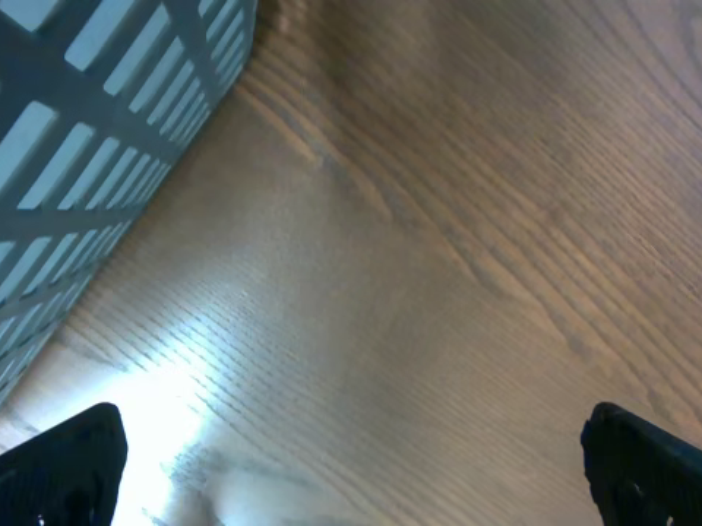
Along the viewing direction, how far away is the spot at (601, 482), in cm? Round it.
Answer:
9 cm
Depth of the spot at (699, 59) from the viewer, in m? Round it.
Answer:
0.35 m
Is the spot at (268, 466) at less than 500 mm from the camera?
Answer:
yes
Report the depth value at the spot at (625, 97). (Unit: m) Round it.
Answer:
0.34 m
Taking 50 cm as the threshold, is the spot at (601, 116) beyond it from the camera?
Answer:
no
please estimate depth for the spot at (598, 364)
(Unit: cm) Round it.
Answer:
35 cm
